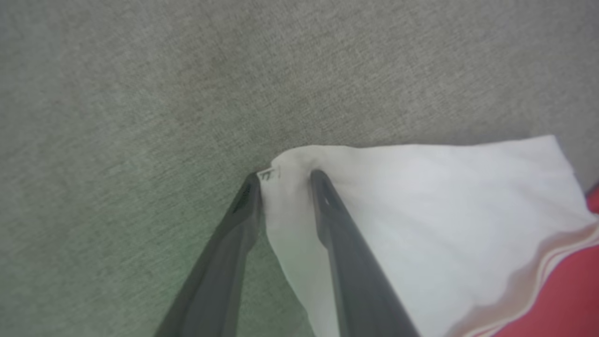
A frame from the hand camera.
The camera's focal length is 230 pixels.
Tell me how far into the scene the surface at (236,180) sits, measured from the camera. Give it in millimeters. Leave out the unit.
93
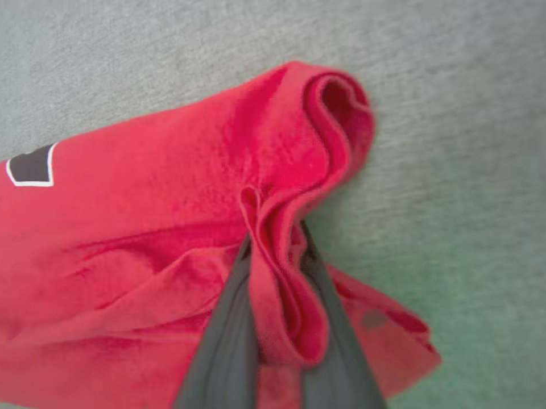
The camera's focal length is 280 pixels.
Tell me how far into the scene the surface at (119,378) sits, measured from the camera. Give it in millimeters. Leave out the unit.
123
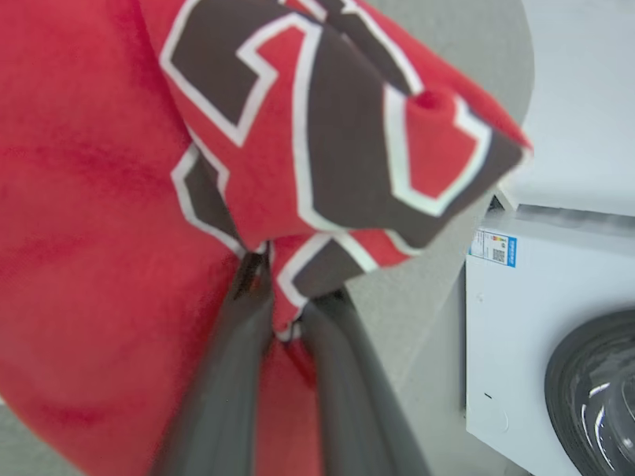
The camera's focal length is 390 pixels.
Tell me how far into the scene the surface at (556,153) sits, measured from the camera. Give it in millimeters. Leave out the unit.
763
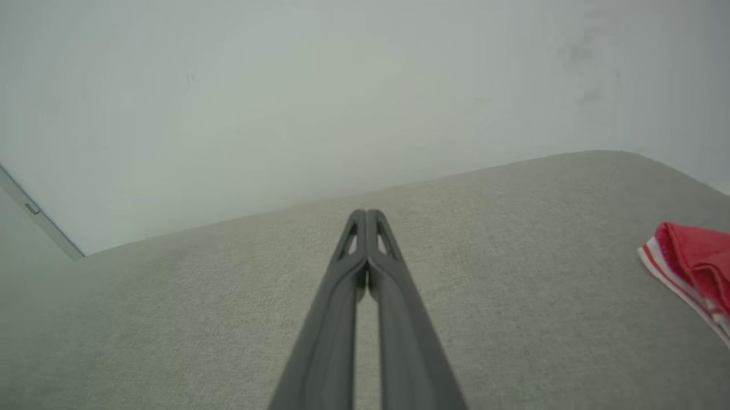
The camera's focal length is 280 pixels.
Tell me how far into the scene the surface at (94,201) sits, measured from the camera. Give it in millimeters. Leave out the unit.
746
